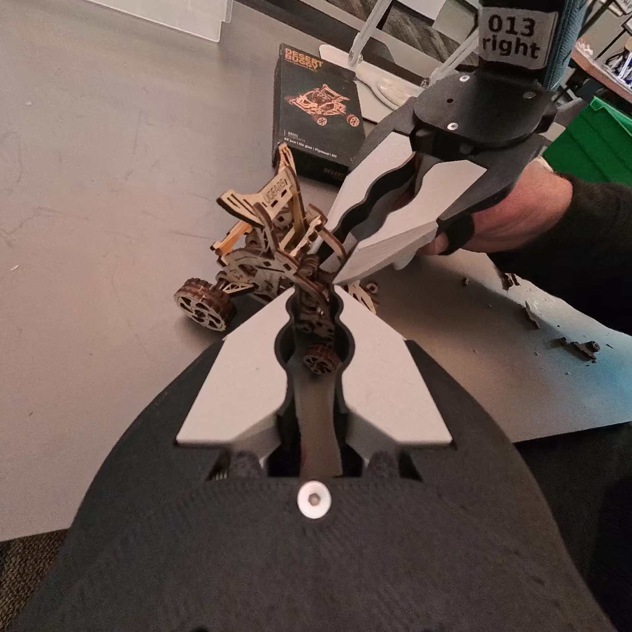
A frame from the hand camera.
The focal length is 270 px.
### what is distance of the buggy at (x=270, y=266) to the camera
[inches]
Roughly 5.2 inches.

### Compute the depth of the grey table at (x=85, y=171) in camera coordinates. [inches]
The camera is 6.9 inches from the grey table at (x=85, y=171).

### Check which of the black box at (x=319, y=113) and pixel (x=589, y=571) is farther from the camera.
The black box at (x=319, y=113) is the farther one.

